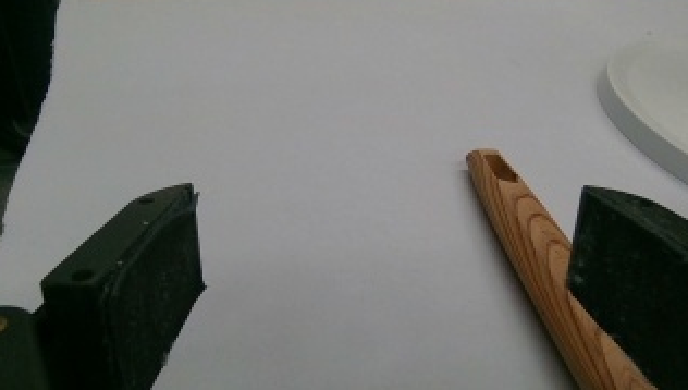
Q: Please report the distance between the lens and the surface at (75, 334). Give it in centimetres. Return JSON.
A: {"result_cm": 6.5}
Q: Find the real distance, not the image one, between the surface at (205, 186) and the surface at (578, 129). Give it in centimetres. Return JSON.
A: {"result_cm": 19.4}
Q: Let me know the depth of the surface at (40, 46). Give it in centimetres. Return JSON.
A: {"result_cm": 114.2}
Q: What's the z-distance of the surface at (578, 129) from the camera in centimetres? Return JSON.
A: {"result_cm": 25.4}
